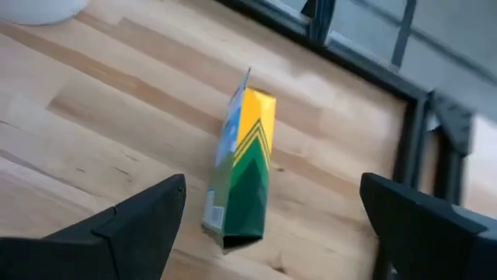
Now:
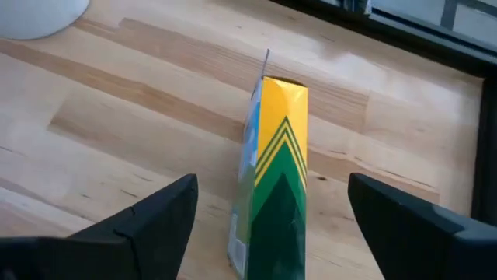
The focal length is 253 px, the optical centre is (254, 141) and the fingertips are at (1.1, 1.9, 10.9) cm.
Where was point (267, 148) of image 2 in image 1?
[243, 141]
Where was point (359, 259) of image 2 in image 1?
[303, 234]
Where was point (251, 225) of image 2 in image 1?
[228, 194]
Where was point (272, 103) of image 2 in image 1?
[250, 108]
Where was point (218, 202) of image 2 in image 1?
[195, 182]
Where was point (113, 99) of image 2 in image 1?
[109, 89]
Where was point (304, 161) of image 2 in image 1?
[270, 154]
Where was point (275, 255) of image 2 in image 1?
[245, 214]
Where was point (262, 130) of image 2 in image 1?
[241, 127]
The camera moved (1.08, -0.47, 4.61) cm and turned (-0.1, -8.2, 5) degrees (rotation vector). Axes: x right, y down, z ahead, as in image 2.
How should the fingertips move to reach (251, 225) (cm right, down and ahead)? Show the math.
In image 1: (228, 194)
Lens distortion: small
Without the rotation = (228, 194) rotated by (0.1, 8.2, -5) degrees = (269, 194)
Parallax in y = 194 − 225 = -31 px
Pixels from centre = 194 − 141 = 53 px
Depth = (focal length × move down − pixels from centre × move ahead) ÷ parallax = (253 × (-0.47) − 53 × 4.61) ÷ (-31) = (-118.91 − 244.33) ÷ (-31) = -363.24 ÷ (-31) = 11.7 cm
Right of the camera = (x − centre x) × depth ÷ focal length = (251 − 254) × 11.7 ÷ 253 = -0.1 cm
Down from the camera = (y − centre y) × depth ÷ focal length = (225 − 141) × 11.7 ÷ 253 = 3.9 cm
Offset = (right, down, depth) − fingertips = (-0.1, 3.9, 11.7) − (1.1, 1.9, 10.9) = (-1.2, 2.0, 0.8) cm
Would closing now pinch that exact spot? no
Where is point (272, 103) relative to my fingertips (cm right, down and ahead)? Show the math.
In image 1: (250, 108)
Lens distortion: small
Without the rotation = (250, 108) rotated by (0.1, 8.2, -5) degrees = (283, 106)
Parallax in x = 283 − 272 = 11 px
Pixels from centre = 283 − 254 = 29 px
Depth = (focal length × move right − pixels from centre × move ahead) ÷ parallax = (253 × 1.08 − 29 × 4.61) ÷ 11 = (273.24 − 133.69) ÷ 11 = 139.55 ÷ 11 = 12.7 cm
Right of the camera = (x − centre x) × depth ÷ focal length = (272 − 254) × 12.7 ÷ 253 = 0.9 cm
Down from the camera = (y − centre y) × depth ÷ focal length = (103 − 141) × 12.7 ÷ 253 = -1.9 cm
Offset = (right, down, depth) − fingertips = (0.9, -1.9, 12.7) − (1.1, 1.9, 10.9) = (-0.2, -3.8, 1.8) cm
Would closing now pinch that exact spot? no
